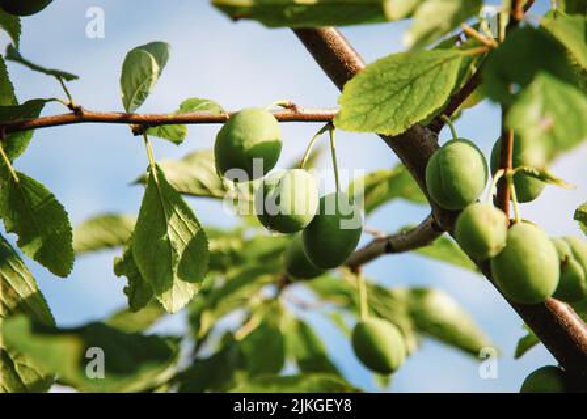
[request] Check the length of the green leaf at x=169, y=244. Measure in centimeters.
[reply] 5.1cm, roughly.
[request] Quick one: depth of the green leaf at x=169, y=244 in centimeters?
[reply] Depth: 41.5cm.
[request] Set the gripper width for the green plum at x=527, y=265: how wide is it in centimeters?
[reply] I'd say 2.4cm.
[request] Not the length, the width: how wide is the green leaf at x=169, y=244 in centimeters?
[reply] The green leaf at x=169, y=244: about 2.6cm.
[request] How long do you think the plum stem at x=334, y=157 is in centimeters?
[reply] Maybe 2.4cm.
